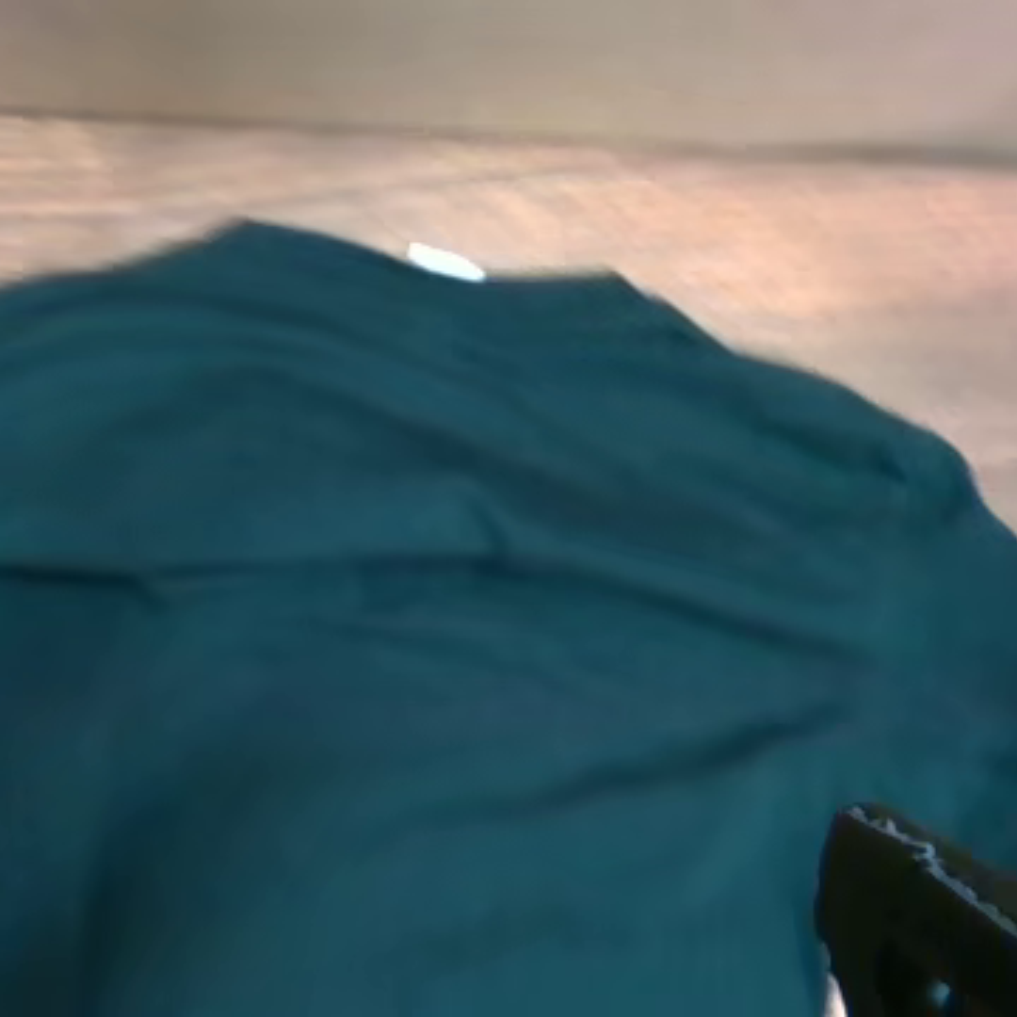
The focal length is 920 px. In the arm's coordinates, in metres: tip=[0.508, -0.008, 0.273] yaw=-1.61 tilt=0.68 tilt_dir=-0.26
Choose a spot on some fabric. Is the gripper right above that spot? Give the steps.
Fabric: at (399, 608)
Where the gripper would land: (261, 738)
Error right in the image ≈ 0.055 m
Error up in the image ≈ 0.052 m
Image right, in the arm's axes = (cos(yaw), sin(yaw)) = (cos(-1.61), sin(-1.61)) = (-0.039, -0.999)
Image up, in the arm's axes = (-sin(yaw), cos(yaw)) = (0.999, -0.039)
Move = error right * image right + error up * image up = 0.055 * (-0.039, -0.999) + 0.052 * (0.999, -0.039) = (0.050, -0.057) m
Target = tip + move = (0.508, -0.008) + (0.050, -0.057) = (0.558, -0.065) m
Distance to move = sqrt(0.050^2 + (-0.057)^2) = 0.076 m
Lined up (within 0.02 m)? 0.076 >= 0.02, so no
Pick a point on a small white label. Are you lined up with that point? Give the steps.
Small white label: at (444, 264)
Where the gripper would land: (261, 738)
Error right in the image ≈ 0.075 m
Error up in the image ≈ 0.207 m
Image right, in the arm's axes = (cos(yaw), sin(yaw)) = (cos(-1.61), sin(-1.61)) = (-0.039, -0.999)
Image up, in the arm's axes = (-sin(yaw), cos(yaw)) = (0.999, -0.039)
Move = error right * image right + error up * image up = 0.075 * (-0.039, -0.999) + 0.207 * (0.999, -0.039) = (0.204, -0.083) m
Target = tip + move = (0.508, -0.008) + (0.204, -0.083) = (0.712, -0.091) m
Distance to move = sqrt(0.204^2 + (-0.083)^2) = 0.220 m
Lined up (within 0.02 m)? 0.220 >= 0.02, so no
